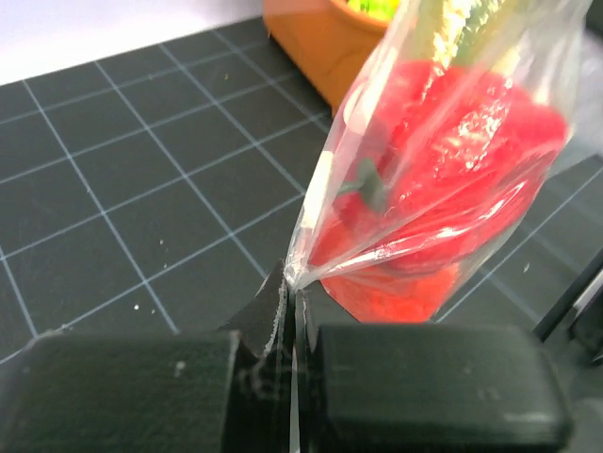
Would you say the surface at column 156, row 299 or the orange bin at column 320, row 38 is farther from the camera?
the orange bin at column 320, row 38
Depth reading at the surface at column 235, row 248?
roughly 41.0 centimeters
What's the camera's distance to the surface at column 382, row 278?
roughly 14.9 centimeters
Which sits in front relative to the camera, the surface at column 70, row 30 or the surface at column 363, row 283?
the surface at column 363, row 283
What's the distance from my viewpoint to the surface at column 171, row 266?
roughly 39.0 centimeters
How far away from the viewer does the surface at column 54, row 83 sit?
roughly 54.0 centimeters
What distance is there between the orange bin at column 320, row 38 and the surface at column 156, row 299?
roughly 38.7 centimeters
